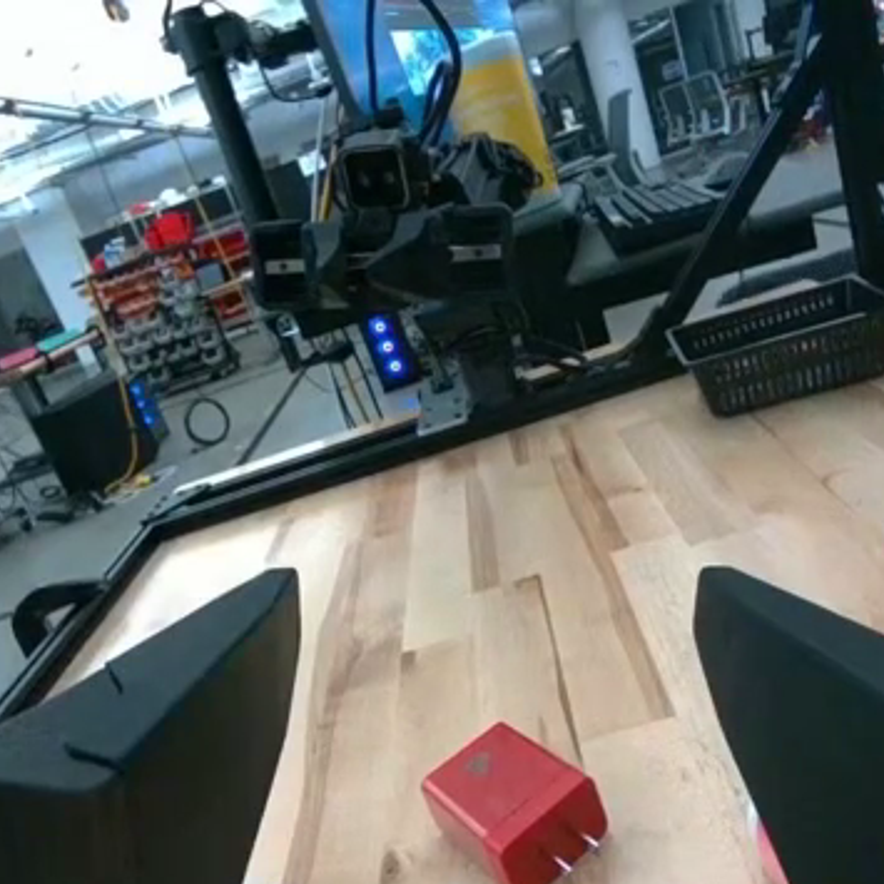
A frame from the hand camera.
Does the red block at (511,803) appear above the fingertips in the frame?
no
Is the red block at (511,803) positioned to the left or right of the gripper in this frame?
right
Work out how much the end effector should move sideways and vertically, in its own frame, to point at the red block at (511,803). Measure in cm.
right 1.8 cm, down 15.9 cm
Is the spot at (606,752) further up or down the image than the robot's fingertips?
down
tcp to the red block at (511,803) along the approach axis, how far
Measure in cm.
13.1 cm
